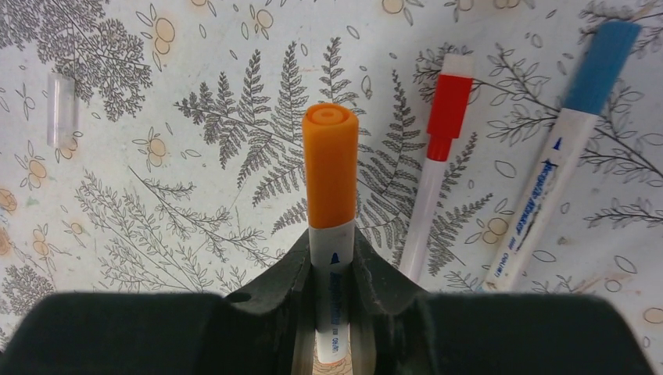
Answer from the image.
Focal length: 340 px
(1) depth of the orange pen cap at x=330, y=124
Answer in centimetres. Answer in JSON.
Solution: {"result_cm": 7.7}
(2) How far are the pincers' tips from the blue-ended pen at x=608, y=52, in centimetres? Answer in JSON.
Solution: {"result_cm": 12.1}
